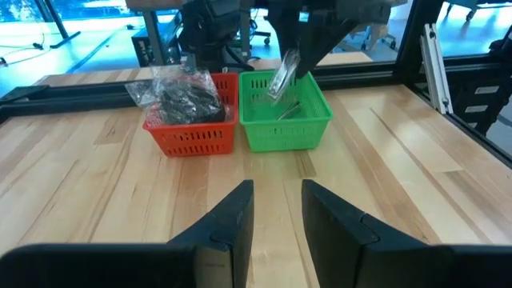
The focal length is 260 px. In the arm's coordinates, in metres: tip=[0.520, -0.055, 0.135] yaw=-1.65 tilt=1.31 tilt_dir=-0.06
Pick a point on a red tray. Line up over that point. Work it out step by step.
Red tray: at (193, 132)
Where the gripper would land: below the picture
Error right in the picture ≈ -0.094 m
Error up in the picture ≈ 0.189 m
Picture right, in the arm's axes = (cos(yaw), sin(yaw)) = (cos(-1.65), sin(-1.65)) = (-0.079, -0.997)
Picture up, in the arm's axes = (-sin(yaw), cos(yaw)) = (0.997, -0.079)
Move = error right · picture right + error up · picture up = -0.094 · (-0.079, -0.997) + 0.189 · (0.997, -0.079) = (0.196, 0.079) m
Target = tip + move = (0.520, -0.055) + (0.196, 0.079) = (0.716, 0.024) m
Length of the move = √(0.196² + 0.079²) = 0.211 m
Lined up already (within 0.02 m)? 0.211 ≥ 0.02, so no
